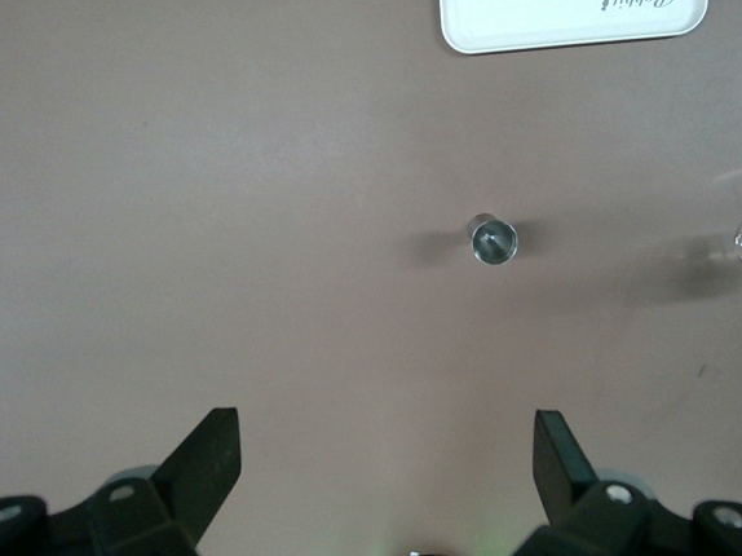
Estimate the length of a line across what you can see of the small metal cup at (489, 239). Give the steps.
Real span: about 4.6 cm
Opposite edges: (472, 244), (514, 232)
Span in the image = sqrt((514 - 472)^2 + (244 - 232)^2) = 44 px
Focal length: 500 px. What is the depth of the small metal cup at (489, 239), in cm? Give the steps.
Distance from the camera = focal length * real span / span in the image = 500 * 4.6 / 44 = 52.3 cm
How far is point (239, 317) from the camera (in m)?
0.664
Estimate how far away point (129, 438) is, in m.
0.698
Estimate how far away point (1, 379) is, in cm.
69.0
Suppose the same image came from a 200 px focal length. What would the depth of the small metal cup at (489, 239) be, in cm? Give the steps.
Distance from the camera = focal length * real span / span in the image = 200 * 4.6 / 44 = 20.9 cm
